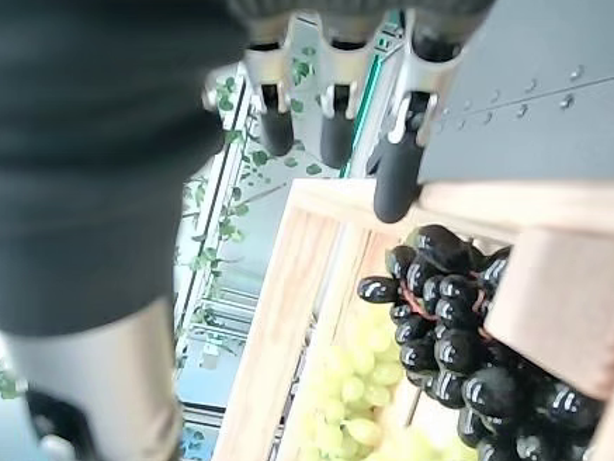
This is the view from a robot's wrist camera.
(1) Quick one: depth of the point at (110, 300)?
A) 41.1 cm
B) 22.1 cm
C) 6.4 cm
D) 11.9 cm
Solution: C
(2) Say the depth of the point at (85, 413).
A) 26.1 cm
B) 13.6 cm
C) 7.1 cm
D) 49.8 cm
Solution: C
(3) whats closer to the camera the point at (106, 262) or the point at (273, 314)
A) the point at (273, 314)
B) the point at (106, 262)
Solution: B
